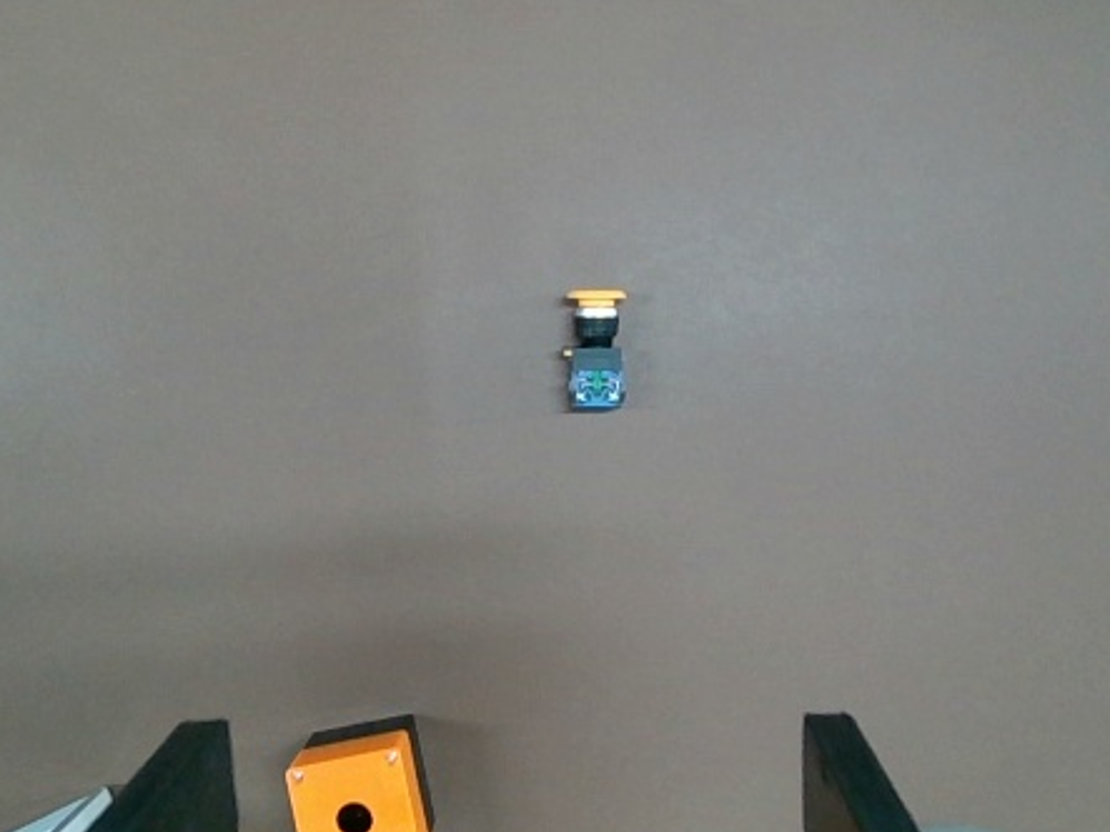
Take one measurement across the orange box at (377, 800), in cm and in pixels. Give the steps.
Real size: about 8.1 cm
Edge pixels: (295, 817), (427, 790)
Apparent size = sqrt((427 - 295)^2 + (817 - 790)^2) = 135 px
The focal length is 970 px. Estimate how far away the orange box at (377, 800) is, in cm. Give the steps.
Depth = focal length * real size / apparent size = 970 * 8.1 / 135 = 58.2 cm
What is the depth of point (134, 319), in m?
0.64
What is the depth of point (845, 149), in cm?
64.9
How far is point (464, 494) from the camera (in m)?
0.65
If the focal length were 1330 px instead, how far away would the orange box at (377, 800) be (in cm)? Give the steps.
Depth = focal length * real size / apparent size = 1330 * 8.1 / 135 = 79.8 cm
